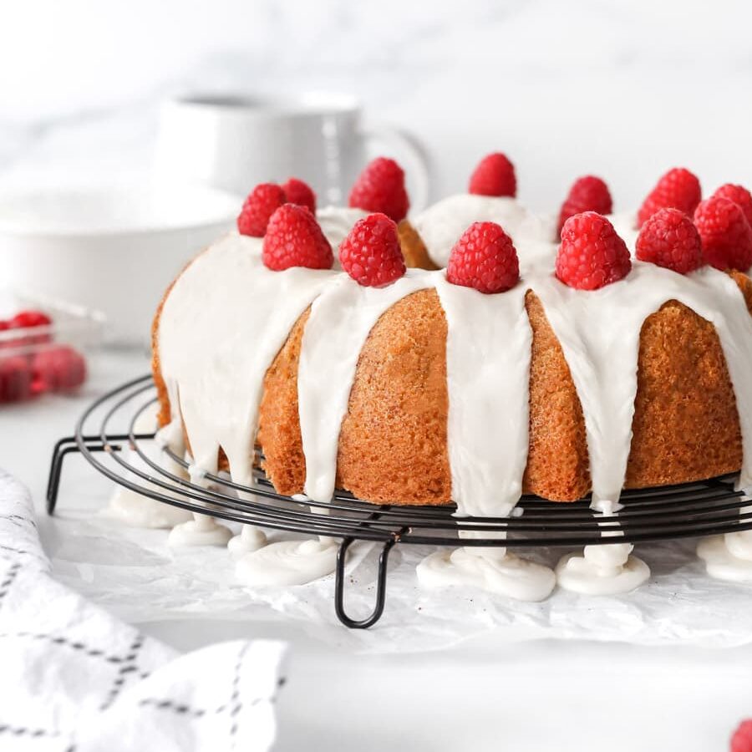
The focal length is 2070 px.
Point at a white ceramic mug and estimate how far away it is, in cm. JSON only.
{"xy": [280, 144], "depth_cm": 99.2}
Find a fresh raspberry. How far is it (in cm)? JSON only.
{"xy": [591, 252], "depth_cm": 68.2}
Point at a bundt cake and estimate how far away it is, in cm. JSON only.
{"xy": [493, 361], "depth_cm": 67.7}
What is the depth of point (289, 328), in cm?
69.6
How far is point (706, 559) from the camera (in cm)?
70.5
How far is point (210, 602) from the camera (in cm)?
67.5
